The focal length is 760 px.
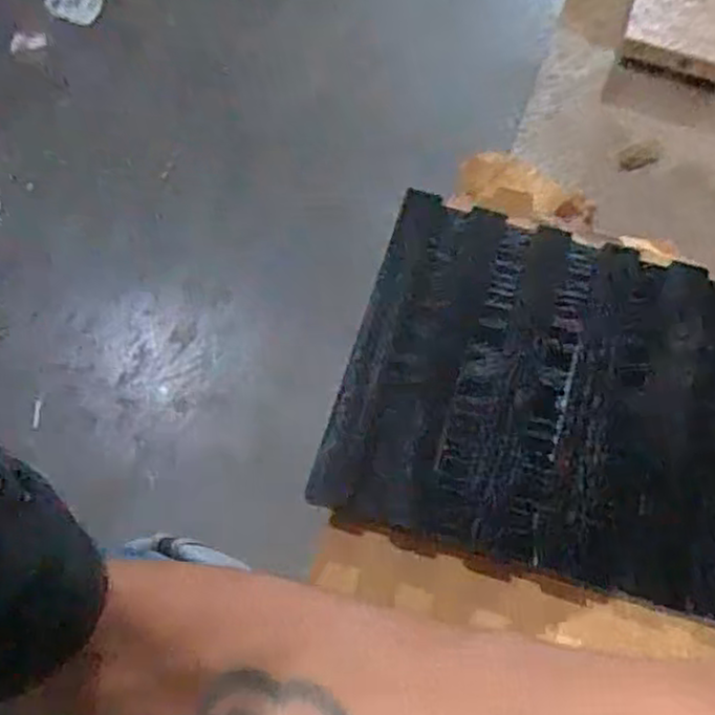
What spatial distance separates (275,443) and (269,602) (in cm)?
48.7

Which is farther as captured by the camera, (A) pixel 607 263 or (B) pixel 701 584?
(A) pixel 607 263

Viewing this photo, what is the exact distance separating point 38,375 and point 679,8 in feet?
2.235

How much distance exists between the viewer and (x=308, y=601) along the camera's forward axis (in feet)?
0.975

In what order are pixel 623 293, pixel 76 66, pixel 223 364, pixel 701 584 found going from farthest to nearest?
pixel 76 66, pixel 223 364, pixel 623 293, pixel 701 584

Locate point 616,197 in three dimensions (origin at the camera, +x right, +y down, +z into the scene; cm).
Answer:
(17.6, -10.8, 51.1)

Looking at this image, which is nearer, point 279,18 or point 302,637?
point 302,637

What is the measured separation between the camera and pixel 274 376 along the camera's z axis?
2.658 ft

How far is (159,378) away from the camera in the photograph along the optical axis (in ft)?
2.652

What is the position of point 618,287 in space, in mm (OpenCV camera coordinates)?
(139, -37, 402)

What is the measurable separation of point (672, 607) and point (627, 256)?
179mm

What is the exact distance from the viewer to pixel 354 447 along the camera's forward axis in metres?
0.368

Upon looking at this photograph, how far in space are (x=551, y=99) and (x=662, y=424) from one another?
0.267 meters

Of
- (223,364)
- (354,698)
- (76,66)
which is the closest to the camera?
(354,698)

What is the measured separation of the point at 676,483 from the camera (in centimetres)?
36.3

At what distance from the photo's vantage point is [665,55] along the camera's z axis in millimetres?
527

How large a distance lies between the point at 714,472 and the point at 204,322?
1.956 ft

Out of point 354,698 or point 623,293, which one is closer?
point 354,698

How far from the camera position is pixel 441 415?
0.377m

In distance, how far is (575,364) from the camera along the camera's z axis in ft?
1.269

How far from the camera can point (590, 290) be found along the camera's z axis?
40.3cm

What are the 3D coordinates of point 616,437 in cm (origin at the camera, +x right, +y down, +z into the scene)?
(12.8, 4.0, 37.3)

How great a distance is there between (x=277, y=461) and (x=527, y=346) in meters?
0.438
